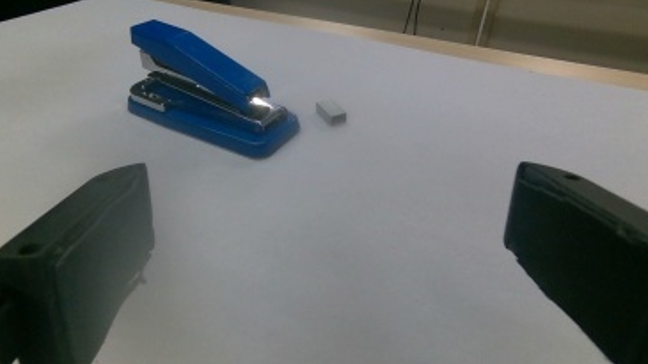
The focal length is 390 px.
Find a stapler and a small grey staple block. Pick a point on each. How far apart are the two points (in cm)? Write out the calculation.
Stapler: at (201, 94), depth ≈ 26.6 cm
Small grey staple block: at (329, 110), depth ≈ 27.8 cm
Difference in the image plane ≈ 9.0 cm
Depth difference = 27.8 − 26.6 = 1.2 cm
Total distance = √(difference in the image plane² + depth difference²) = √(9.0² + 1.2²) = 9.1 cm
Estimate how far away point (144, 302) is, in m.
0.163
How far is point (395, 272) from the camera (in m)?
0.173
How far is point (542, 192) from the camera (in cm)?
8.1
